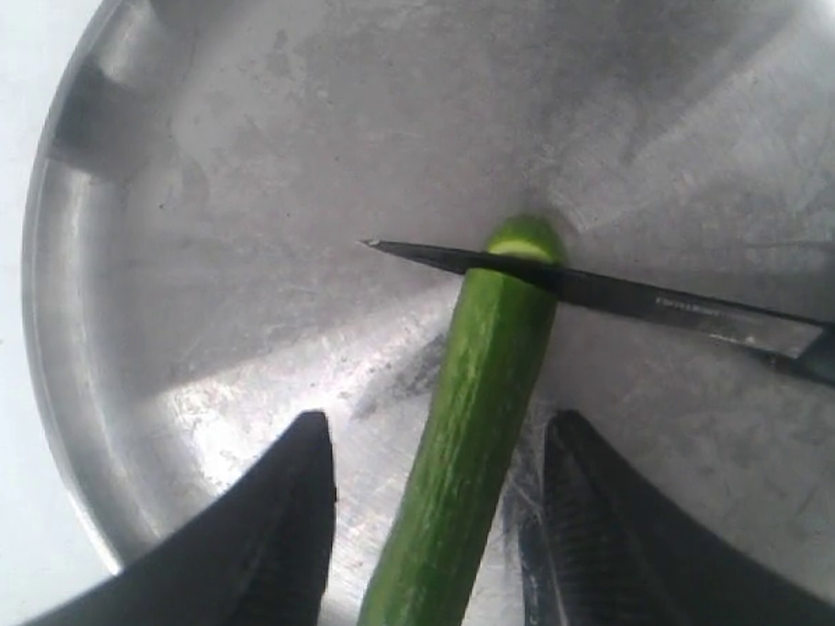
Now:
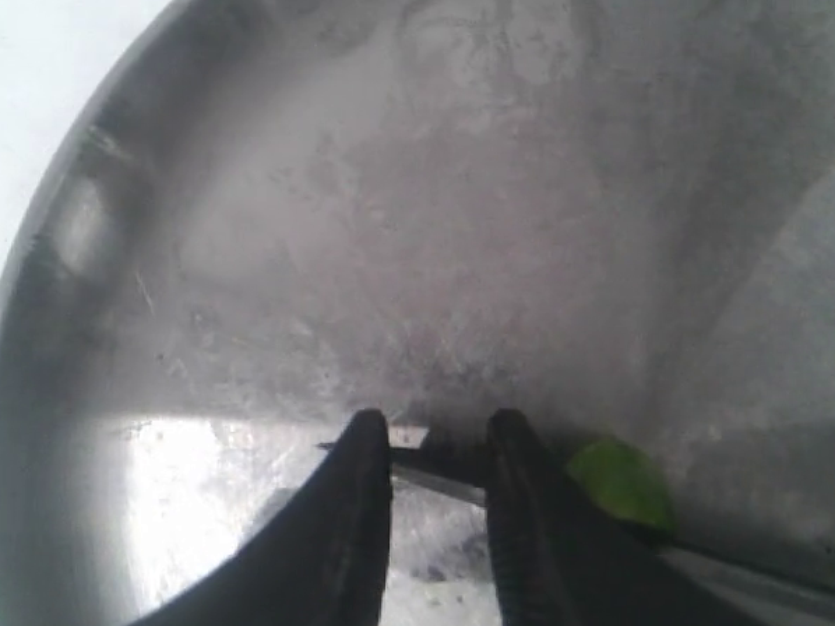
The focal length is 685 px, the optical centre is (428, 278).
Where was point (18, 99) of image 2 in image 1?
[31, 76]
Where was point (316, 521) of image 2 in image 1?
on the gripper
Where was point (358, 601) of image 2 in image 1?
on the gripper
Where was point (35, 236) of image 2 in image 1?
[54, 179]
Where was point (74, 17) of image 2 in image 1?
[69, 9]
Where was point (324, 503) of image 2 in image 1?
on the gripper
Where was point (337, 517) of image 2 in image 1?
on the gripper
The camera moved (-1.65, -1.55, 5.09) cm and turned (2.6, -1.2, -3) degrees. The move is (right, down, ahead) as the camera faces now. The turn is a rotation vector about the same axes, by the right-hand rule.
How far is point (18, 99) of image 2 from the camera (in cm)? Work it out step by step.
Match in image 1: (31, 76)
Lens distortion: small
Corrected for the turn = (31, 76) rotated by (-2.6, 1.2, 3) degrees = (65, 92)
Parallax in x = 65 − 18 = 47 px
Pixels from centre = 65 − 428 = -363 px
Depth = (focal length × move right − pixels from centre × move ahead) / parallax = (685 × (-1.65) − (-363) × 5.09) / 47 = (-1130.25 − (-1847.67)) / 47 = 717.42 / 47 = 15.3 cm
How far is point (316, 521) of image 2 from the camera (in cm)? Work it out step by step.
Match in image 1: it moves with the camera, so can't triangulate
Depth ≈ 8.2 cm
